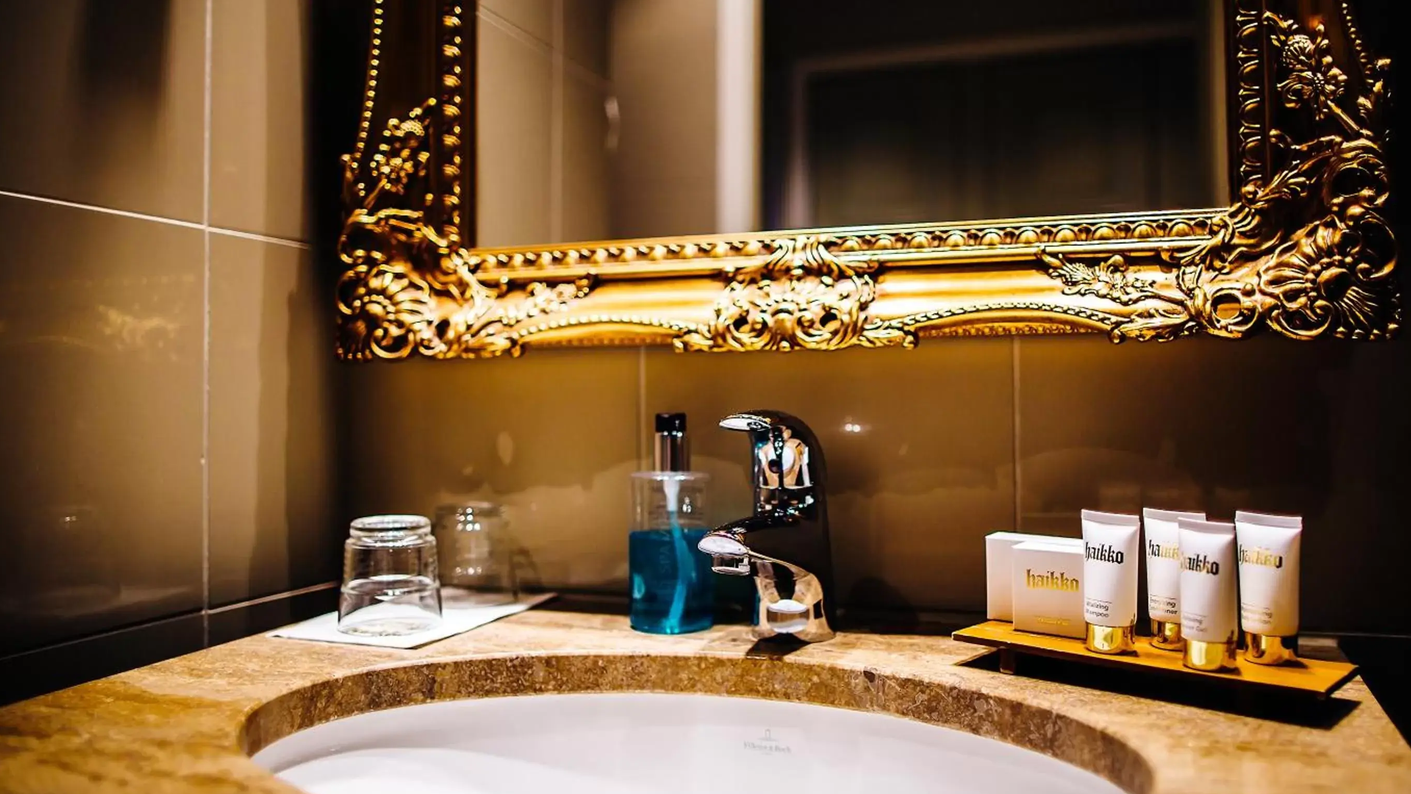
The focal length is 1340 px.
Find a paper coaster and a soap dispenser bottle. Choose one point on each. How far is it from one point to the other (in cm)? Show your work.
Paper coaster: at (417, 638), depth ≈ 98.6 cm
Soap dispenser bottle: at (670, 538), depth ≈ 100.1 cm
Gap across the image ≈ 20.0 cm
Depth gap = 100.1 − 98.6 = 1.5 cm
Total distance = √(gap across the image² + depth gap²) = √(20.0² + 1.5²) = 20.1 cm
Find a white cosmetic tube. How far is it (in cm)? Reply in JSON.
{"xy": [1208, 593], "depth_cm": 82.0}
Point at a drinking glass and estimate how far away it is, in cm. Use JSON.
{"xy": [389, 577], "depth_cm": 102.2}
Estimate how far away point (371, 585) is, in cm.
101.9
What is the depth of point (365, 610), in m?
1.018
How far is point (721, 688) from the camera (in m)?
0.931
